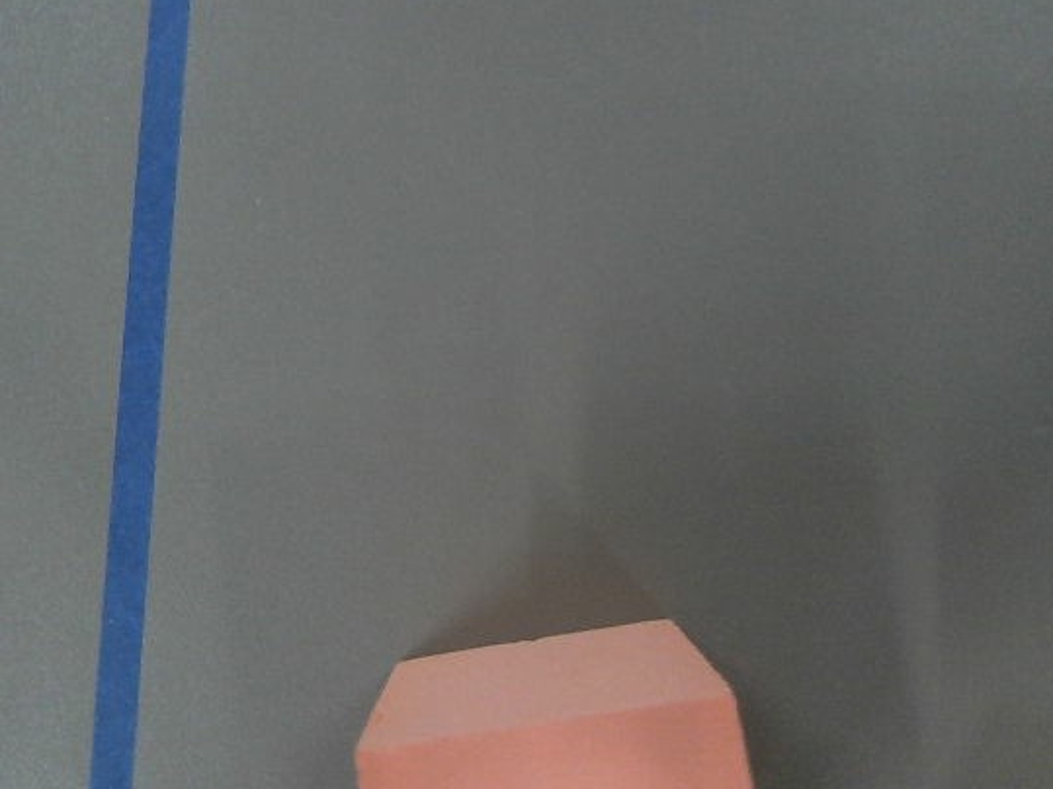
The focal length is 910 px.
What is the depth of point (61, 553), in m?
0.219
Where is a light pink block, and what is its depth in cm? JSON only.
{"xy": [614, 715], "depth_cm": 15.1}
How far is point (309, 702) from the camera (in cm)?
21.2
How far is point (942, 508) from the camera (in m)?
0.207
